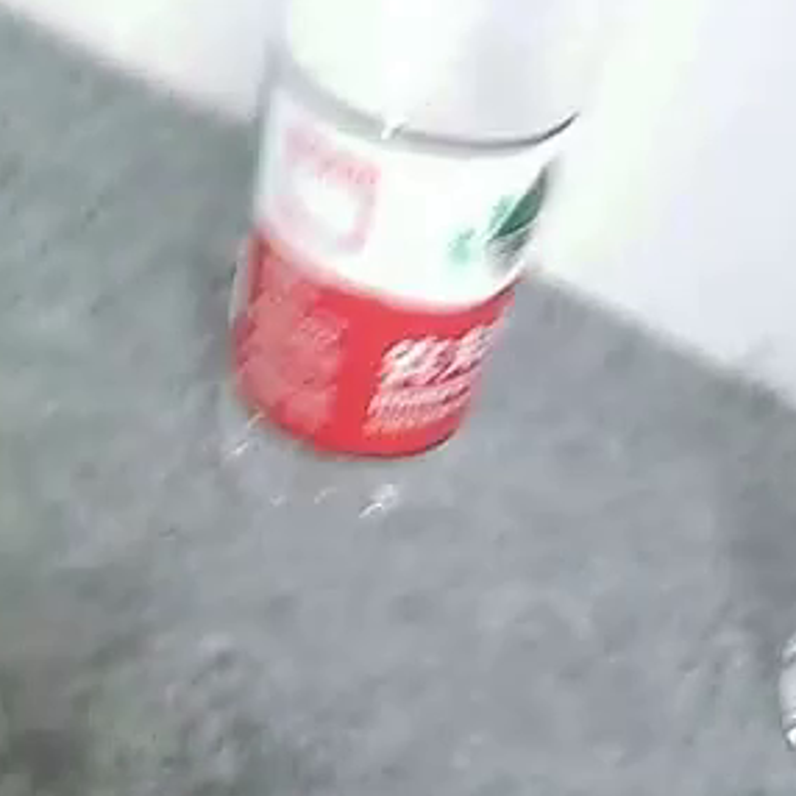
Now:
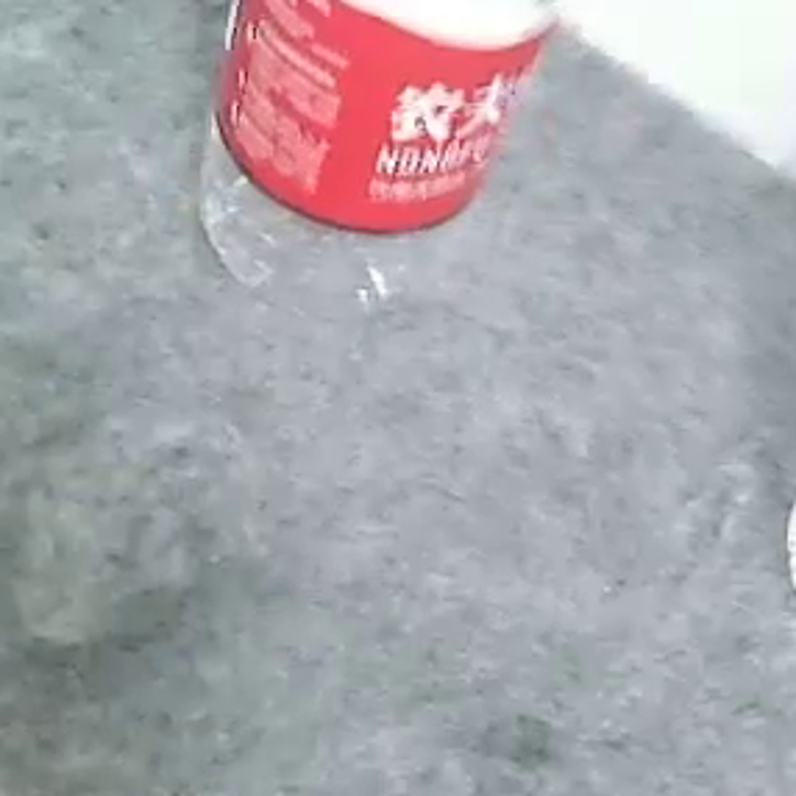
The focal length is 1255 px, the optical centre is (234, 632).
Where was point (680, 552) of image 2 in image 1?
[685, 718]
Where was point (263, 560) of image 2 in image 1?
[305, 751]
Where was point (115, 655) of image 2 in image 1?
out of view
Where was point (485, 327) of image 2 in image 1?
[485, 528]
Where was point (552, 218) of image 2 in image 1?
[534, 430]
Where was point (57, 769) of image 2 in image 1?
out of view
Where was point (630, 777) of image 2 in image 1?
out of view
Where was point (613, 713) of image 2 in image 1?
out of view
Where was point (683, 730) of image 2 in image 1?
out of view
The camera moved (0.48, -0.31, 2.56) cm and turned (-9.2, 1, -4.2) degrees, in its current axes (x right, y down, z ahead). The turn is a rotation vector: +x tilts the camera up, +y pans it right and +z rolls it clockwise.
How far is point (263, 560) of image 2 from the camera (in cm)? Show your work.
Match in image 1: (305, 751)
Lens distortion: small
Corrected for the turn = (305, 751) rotated by (9.2, -1, 4.2) degrees = (281, 553)
Disparity in x = 281 − 263 = 18 px
Pixels from centre = 281 − 234 = 47 px
Depth = (focal length × move right − pixels from centre × move ahead) / disparity = (1255 × 0.48 − 47 × 2.56) / 18 = (602.4 − 120.32) / 18 = 482.08 / 18 = 26.8 cm
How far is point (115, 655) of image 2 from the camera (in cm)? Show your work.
Match in image 1: out of view, so can't triangulate
Depth ≈ 25.2 cm
